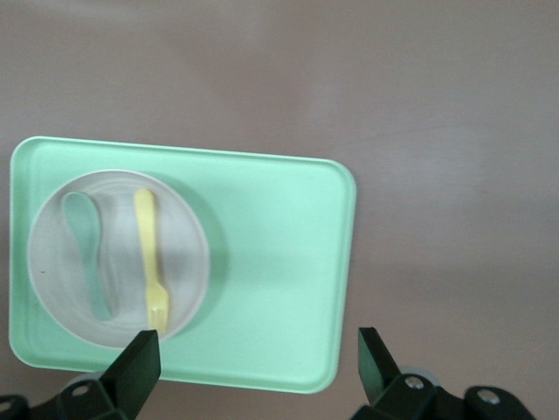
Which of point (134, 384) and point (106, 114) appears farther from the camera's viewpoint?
point (106, 114)

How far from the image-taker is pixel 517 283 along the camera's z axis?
1.239ft

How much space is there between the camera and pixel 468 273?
0.378m

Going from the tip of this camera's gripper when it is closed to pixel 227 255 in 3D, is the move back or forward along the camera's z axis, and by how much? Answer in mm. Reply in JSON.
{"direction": "forward", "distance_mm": 216}

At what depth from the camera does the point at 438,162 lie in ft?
1.201

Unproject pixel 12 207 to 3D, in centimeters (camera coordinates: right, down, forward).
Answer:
(-29.8, -0.4, 37.0)

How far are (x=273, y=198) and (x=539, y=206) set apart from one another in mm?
292

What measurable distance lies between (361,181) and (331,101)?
0.303 ft

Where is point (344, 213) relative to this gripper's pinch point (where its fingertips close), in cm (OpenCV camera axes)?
(8.0, -5.7, 20.8)

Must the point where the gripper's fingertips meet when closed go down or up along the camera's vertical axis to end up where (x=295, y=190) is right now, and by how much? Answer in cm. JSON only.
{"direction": "up", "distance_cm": 8.3}

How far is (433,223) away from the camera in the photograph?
373 millimetres

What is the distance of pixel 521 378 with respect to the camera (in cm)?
38.9

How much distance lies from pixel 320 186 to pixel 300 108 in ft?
0.286

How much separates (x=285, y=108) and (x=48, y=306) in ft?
1.118

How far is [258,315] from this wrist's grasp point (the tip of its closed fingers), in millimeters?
230

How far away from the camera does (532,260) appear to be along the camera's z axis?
37.4 centimetres

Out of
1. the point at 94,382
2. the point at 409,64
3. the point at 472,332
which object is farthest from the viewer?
the point at 472,332

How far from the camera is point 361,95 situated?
0.361m

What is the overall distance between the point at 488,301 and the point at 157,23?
47.7cm

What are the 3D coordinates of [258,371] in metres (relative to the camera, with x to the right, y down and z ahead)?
(-0.027, 0.187, 0.393)

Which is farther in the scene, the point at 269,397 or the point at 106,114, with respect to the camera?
the point at 269,397

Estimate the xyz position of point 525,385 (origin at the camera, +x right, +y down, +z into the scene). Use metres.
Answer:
(0.283, 0.202, 0.389)

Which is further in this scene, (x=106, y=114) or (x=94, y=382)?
(x=106, y=114)

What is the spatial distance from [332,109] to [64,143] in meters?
0.299

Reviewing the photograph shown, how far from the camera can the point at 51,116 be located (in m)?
0.370

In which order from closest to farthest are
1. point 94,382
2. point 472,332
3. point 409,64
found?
point 94,382 < point 409,64 < point 472,332

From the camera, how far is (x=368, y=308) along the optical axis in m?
0.385
